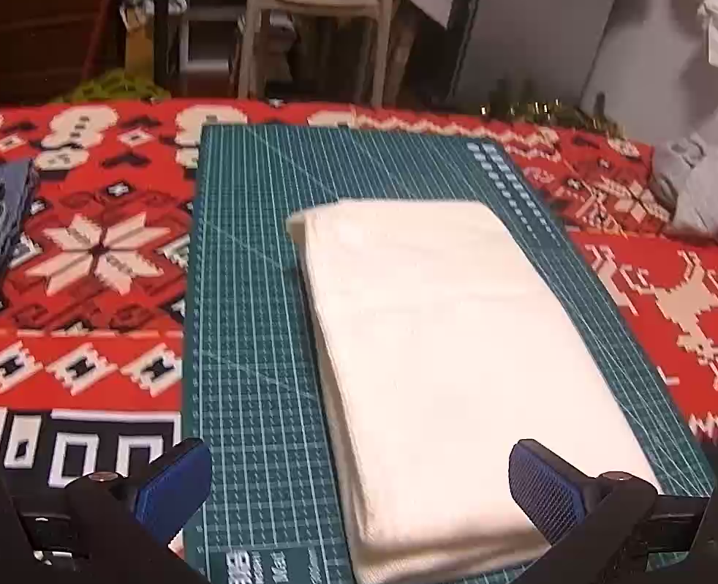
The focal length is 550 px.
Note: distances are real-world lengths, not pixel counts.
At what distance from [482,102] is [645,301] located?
1491 mm

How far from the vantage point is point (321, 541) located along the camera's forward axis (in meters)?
0.220

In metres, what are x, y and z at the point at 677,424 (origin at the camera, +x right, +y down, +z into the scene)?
(0.203, 0.082, 0.297)

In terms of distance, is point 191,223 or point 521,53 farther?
point 521,53

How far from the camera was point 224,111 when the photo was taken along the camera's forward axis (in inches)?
20.19

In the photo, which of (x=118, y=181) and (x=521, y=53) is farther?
(x=521, y=53)

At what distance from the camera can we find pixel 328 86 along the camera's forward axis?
1.704m

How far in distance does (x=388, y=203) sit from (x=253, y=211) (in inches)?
4.50

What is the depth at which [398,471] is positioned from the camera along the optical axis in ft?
0.671

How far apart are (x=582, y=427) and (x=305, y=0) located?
1.263 m

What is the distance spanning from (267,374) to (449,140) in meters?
0.346

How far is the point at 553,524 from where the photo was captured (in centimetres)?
10.5

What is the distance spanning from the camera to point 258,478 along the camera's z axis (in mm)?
238

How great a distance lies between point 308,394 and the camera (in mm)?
280

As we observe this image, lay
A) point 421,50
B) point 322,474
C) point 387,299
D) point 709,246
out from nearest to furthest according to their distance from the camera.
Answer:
point 322,474, point 387,299, point 709,246, point 421,50

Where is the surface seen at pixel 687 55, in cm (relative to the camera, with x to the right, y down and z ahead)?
(101.1, -74.8, 134.7)

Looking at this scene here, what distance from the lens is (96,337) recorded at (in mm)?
283

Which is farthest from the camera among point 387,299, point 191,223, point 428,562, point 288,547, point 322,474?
point 191,223

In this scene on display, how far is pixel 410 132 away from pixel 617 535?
503 mm

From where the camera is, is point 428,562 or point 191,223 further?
point 191,223

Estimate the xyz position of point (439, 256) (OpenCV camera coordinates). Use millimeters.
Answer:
(45, -20, 300)

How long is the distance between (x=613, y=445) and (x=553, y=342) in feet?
0.206

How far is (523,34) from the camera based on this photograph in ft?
5.197
